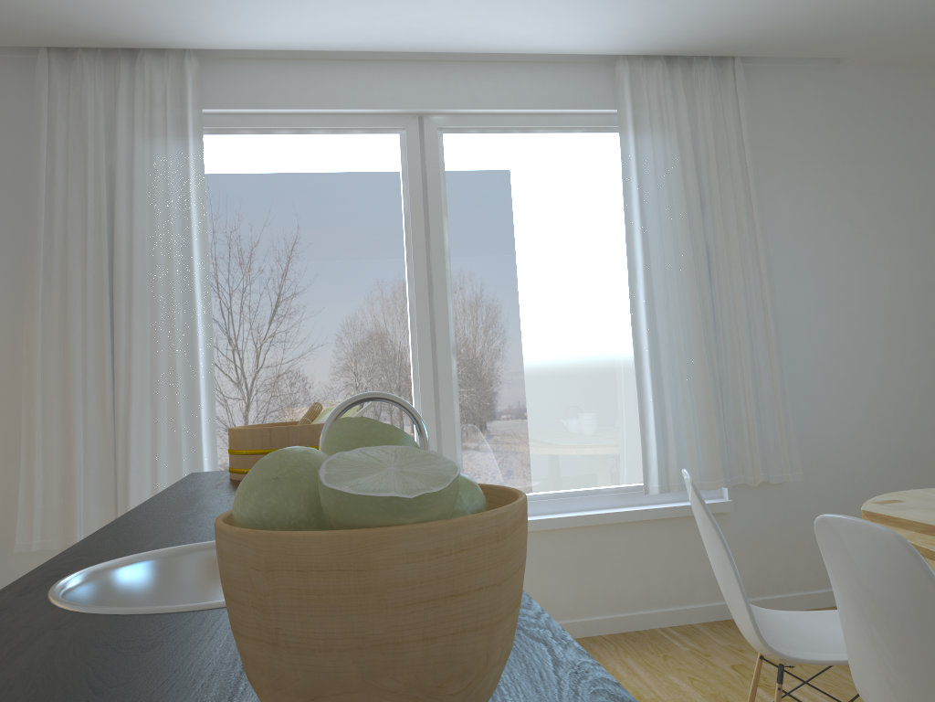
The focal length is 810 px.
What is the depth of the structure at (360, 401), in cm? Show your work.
Opposite edges: (319, 440), (429, 440)
True size ≈ 14.5 cm
Size in the image = 429 - 319 = 110 px
Distance = focal length · true size / size in the image = 810 · 14.5 / 110 = 106.8 cm
